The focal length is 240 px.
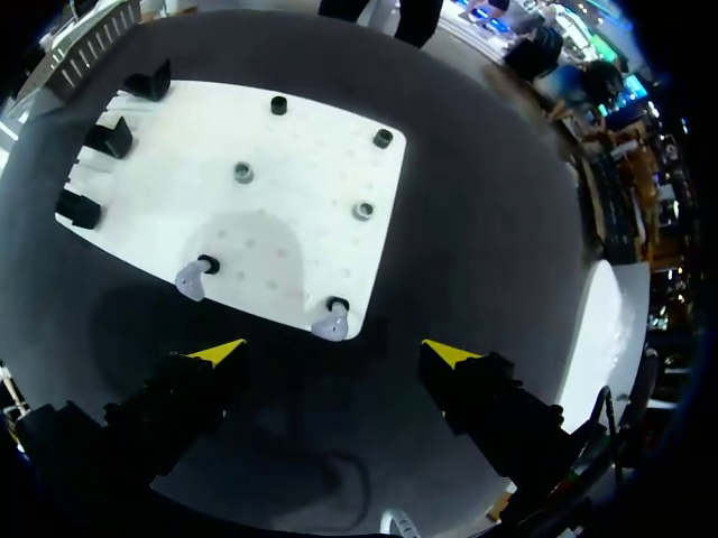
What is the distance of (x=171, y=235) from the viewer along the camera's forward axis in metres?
0.12

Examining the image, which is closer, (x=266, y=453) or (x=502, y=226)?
(x=266, y=453)

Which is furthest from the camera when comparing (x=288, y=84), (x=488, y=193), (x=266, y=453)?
(x=488, y=193)

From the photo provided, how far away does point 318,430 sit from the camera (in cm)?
13.3

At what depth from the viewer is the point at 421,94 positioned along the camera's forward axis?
0.581 feet

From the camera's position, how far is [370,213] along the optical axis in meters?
0.14

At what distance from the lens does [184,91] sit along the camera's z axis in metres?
0.13

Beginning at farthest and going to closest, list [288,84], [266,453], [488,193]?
[488,193], [288,84], [266,453]

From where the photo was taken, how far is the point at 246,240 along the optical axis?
5.17 inches

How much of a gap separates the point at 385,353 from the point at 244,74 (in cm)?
25.0

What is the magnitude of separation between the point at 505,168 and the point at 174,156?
0.969 feet

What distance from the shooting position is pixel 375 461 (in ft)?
0.46

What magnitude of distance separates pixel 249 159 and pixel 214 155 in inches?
1.04

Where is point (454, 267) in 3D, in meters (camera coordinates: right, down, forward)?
(0.082, 0.004, 0.165)

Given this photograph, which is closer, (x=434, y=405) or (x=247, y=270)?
(x=247, y=270)

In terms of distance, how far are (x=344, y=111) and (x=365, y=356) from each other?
0.17m

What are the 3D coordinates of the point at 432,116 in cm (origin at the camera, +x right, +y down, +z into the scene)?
(8.0, -13.4, 17.7)

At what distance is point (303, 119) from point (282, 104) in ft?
0.06

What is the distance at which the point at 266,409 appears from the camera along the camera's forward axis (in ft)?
0.42

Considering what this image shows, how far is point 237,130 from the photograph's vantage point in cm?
13.4

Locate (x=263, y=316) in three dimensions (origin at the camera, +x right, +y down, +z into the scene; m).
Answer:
(-0.048, 0.032, 0.131)

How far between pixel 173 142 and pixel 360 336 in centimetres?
19.2
